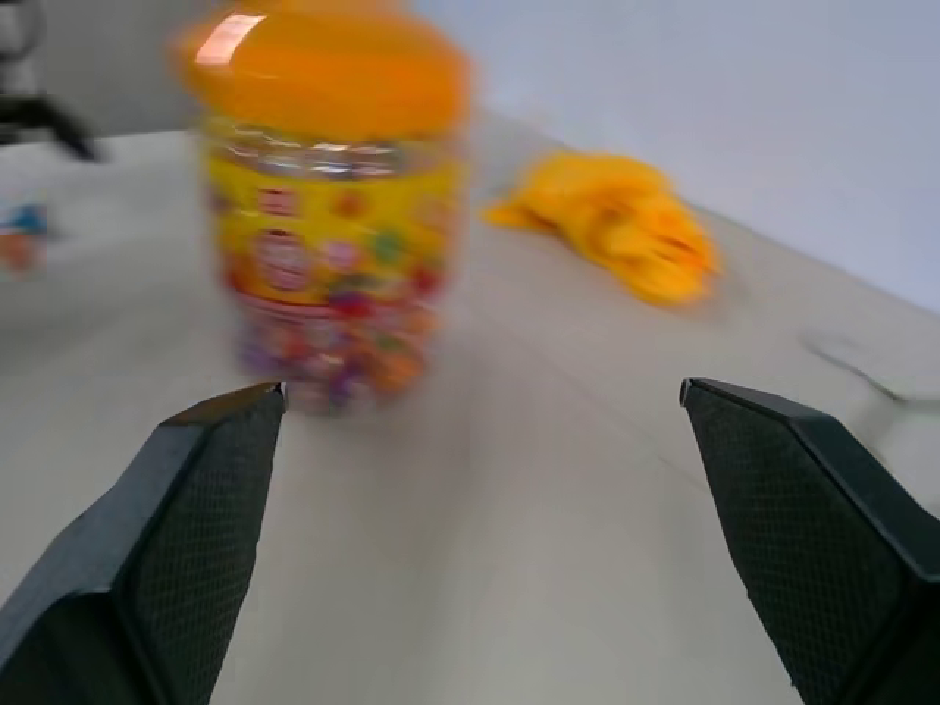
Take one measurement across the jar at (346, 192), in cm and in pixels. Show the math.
Actual span ~ 13.1 cm
Edges: (215, 220), (462, 168)
Span in the image = sqrt((462 - 215)**2 + (220 - 168)**2) = 252 px
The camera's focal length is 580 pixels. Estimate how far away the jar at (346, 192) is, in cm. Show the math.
Depth = focal length * actual span / span in the image = 580 * 13.1 / 252 = 30.2 cm
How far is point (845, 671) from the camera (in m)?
0.062
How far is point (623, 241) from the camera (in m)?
0.516
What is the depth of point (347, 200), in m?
0.274
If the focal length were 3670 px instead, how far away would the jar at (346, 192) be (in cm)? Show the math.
Depth = focal length * actual span / span in the image = 3670 * 13.1 / 252 = 190.8 cm
